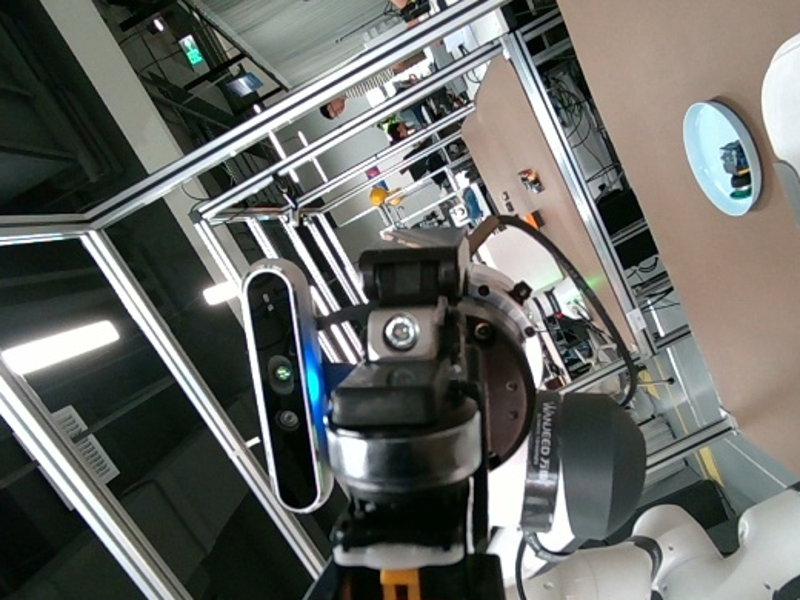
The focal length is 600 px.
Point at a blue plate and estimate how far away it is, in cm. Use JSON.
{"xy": [711, 126], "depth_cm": 87.7}
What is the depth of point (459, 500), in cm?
13.2
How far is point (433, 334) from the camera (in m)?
0.14
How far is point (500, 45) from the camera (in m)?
2.05
